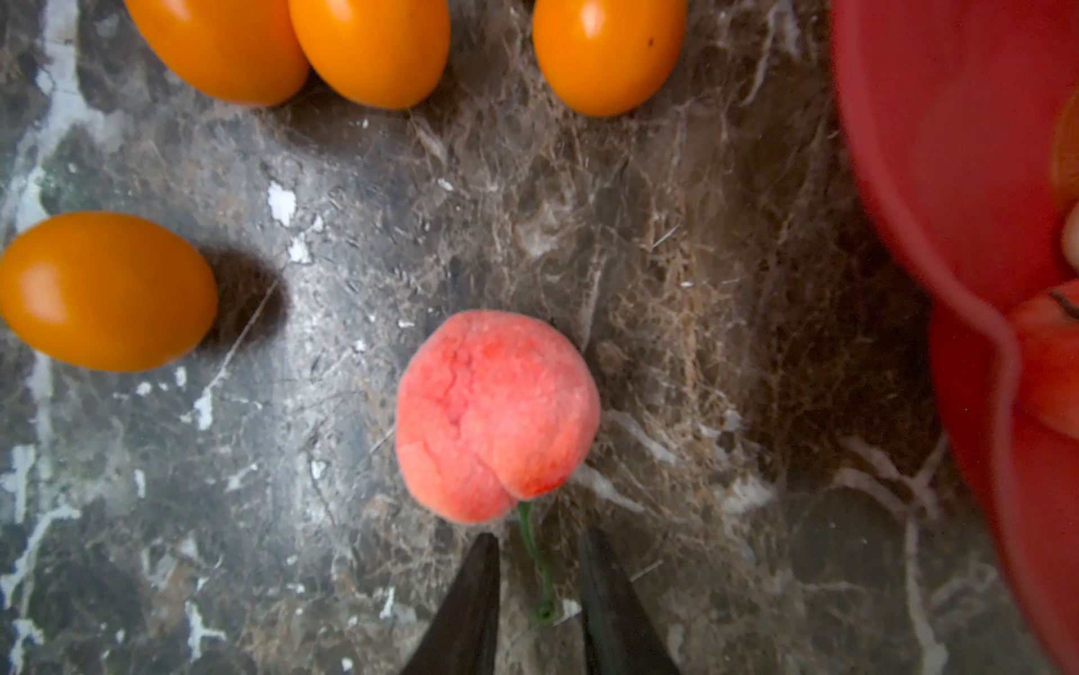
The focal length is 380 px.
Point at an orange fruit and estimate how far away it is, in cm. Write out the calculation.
Pixel: (608, 45)
Opposite edges: (537, 58), (677, 58)
Size in pixels = 677 - 537 = 140 px
Actual size ≈ 3.0 cm
Depth = focal length · actual size / size in pixels = 380 · 3.0 / 140 = 8.1 cm
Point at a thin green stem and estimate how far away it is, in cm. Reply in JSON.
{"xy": [545, 608], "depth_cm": 10.6}
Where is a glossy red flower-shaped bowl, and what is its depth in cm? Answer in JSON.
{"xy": [957, 76], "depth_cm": 10.1}
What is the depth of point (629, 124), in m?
0.103
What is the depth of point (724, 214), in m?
0.104
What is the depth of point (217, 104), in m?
0.101
